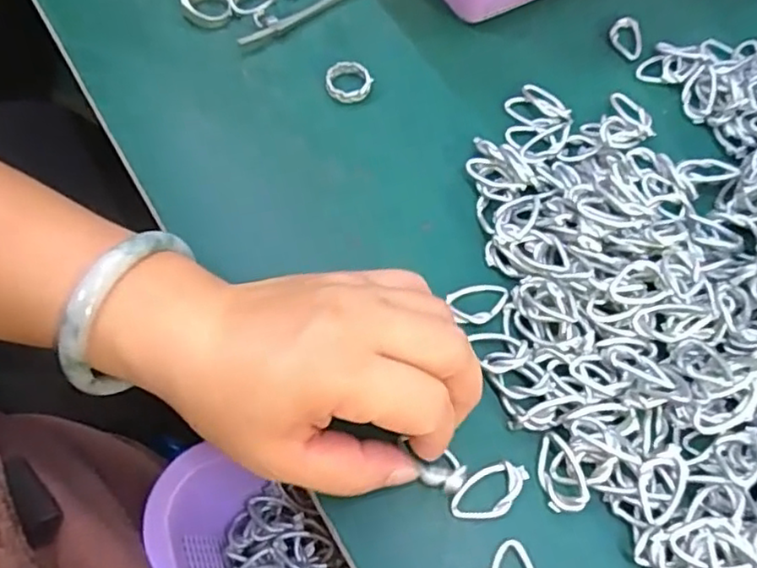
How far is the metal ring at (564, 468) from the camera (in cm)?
25.5
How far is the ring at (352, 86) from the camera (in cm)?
34.1
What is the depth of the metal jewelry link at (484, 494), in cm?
25.4
